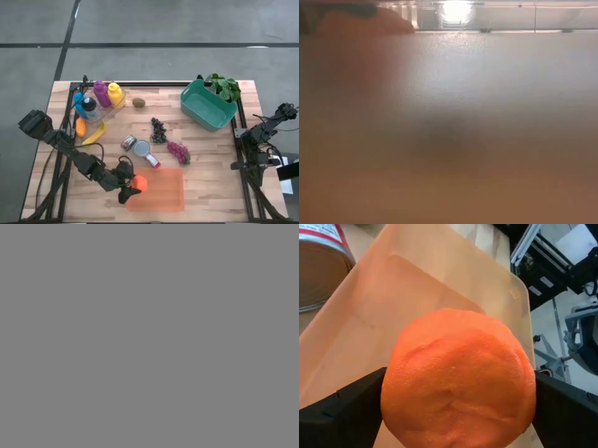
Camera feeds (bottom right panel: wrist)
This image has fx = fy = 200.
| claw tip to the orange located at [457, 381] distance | 3.3 cm |
